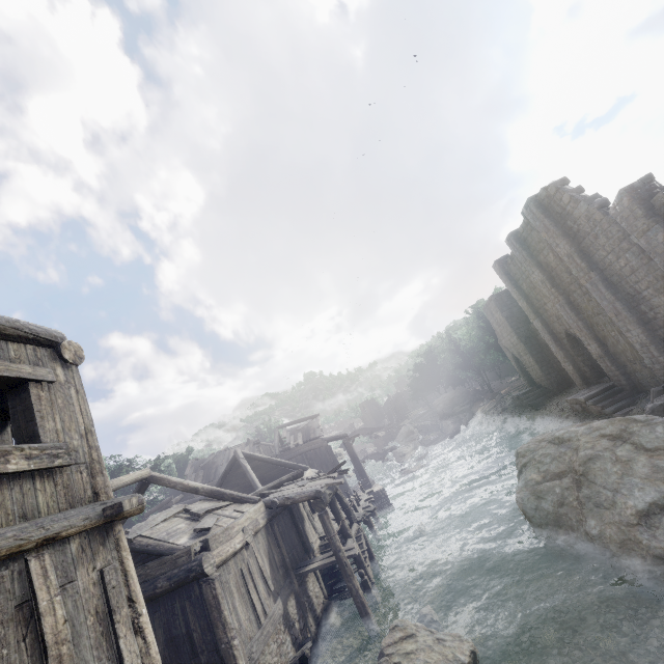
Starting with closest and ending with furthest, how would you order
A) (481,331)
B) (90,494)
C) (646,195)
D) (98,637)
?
(98,637)
(90,494)
(646,195)
(481,331)

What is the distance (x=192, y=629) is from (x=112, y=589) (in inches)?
243

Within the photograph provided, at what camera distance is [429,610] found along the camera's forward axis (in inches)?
441

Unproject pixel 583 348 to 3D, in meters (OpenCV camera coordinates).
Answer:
(18.52, 1.18, 24.44)

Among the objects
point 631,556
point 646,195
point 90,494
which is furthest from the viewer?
point 646,195

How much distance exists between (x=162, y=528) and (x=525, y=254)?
2584cm

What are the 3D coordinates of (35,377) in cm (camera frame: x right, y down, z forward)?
(-407, 62, 456)

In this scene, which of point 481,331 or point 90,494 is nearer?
point 90,494

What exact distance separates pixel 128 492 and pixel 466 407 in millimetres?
46950

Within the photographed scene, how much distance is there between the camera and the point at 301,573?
13047mm

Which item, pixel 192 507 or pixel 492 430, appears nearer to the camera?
pixel 192 507

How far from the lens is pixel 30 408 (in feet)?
14.4

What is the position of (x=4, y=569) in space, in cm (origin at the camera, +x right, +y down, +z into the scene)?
(-331, 240, 336)

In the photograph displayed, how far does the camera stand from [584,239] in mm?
18000

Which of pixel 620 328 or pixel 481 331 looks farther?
pixel 481 331

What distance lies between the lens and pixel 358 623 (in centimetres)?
1305

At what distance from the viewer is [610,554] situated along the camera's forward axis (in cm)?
978

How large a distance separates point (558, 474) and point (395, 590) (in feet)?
27.5

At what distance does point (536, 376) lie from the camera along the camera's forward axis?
108 feet

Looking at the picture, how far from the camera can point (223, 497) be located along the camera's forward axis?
13.7 metres

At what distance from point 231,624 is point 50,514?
6856mm

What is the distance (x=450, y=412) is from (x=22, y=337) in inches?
2304

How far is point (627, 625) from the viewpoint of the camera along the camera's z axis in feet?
26.7
